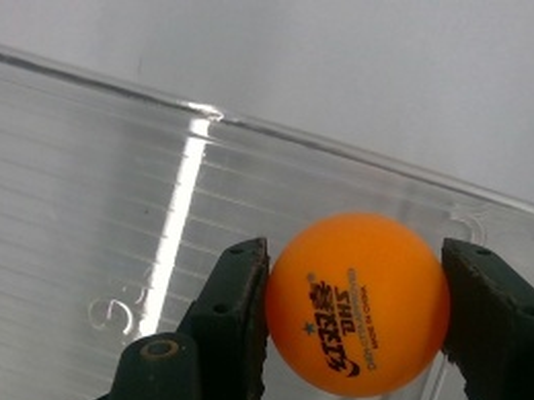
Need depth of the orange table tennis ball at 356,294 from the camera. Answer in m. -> approx. 0.076 m
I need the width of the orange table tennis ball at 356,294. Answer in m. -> approx. 0.034 m
